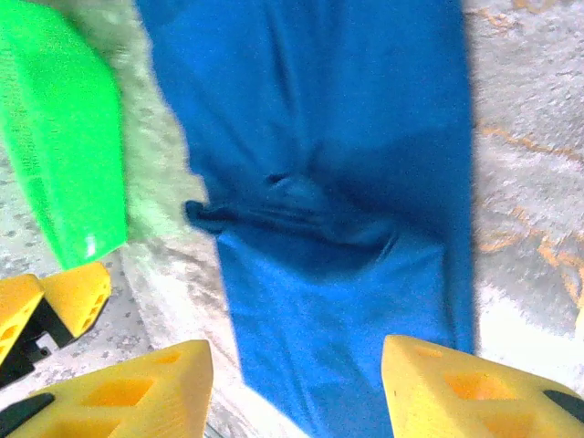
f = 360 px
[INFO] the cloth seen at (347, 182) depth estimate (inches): 7.9
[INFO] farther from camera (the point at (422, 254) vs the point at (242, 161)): point at (242, 161)
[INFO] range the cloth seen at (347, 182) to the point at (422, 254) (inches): 2.2
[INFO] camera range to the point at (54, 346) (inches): 11.4
